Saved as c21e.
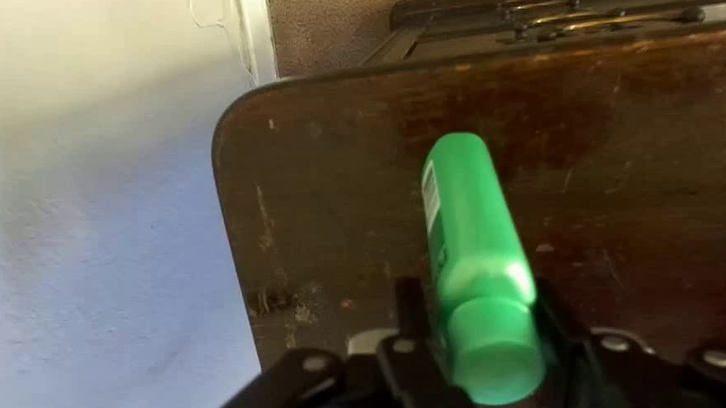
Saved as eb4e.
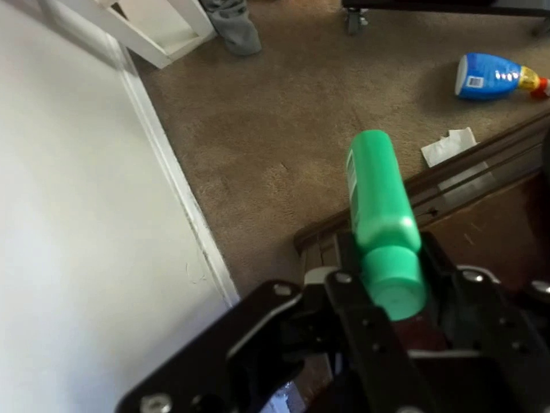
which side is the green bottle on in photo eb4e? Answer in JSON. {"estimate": "right"}
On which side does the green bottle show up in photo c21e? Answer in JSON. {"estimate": "right"}
